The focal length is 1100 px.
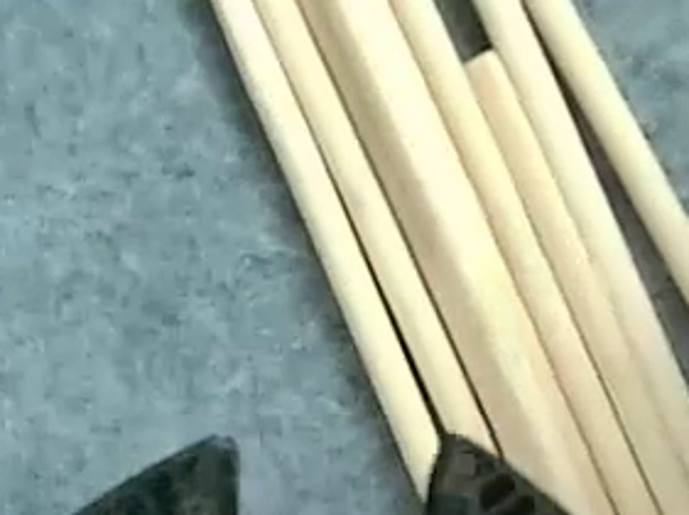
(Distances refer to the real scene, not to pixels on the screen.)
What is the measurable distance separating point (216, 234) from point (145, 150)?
1.5cm

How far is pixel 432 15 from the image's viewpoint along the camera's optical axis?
0.154 meters

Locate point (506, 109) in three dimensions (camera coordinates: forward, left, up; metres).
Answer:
(0.156, -0.023, 0.021)

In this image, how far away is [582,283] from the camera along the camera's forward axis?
159 millimetres

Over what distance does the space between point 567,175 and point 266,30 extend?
0.047m

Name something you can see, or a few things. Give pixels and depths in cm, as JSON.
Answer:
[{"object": "loose chopsticks", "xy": [415, 160], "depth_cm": 15.3}]

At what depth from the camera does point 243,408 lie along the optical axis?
15.9cm

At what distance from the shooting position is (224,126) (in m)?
0.155

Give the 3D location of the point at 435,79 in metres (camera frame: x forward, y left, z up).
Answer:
(0.155, -0.013, 0.025)

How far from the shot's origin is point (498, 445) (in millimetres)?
161

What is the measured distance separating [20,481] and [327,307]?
0.165 feet

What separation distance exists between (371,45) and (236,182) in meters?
0.027

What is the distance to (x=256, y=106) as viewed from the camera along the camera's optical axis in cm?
15.5

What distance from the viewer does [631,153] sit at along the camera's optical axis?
158mm

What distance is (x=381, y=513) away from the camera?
16.2cm
